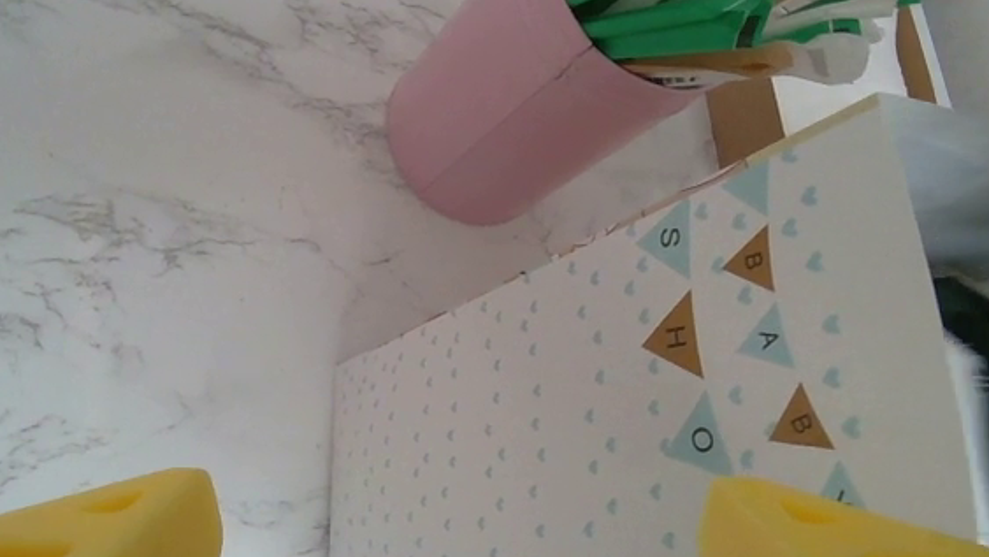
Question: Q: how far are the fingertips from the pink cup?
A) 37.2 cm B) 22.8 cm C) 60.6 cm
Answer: B)

